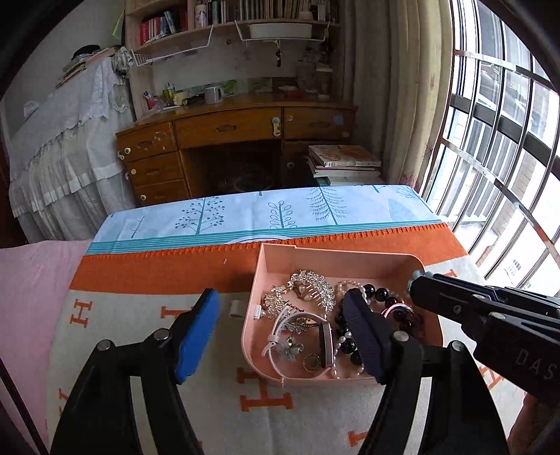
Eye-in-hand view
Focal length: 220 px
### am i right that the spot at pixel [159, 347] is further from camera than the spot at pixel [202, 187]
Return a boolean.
False

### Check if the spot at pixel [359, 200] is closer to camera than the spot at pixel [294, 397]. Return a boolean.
False

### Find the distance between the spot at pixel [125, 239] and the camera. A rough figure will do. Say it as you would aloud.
Thirty centimetres

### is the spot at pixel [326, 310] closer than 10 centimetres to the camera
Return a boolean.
False

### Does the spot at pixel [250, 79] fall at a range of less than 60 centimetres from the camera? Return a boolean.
False

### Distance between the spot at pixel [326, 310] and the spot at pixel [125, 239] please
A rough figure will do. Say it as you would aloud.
Thirty-three centimetres

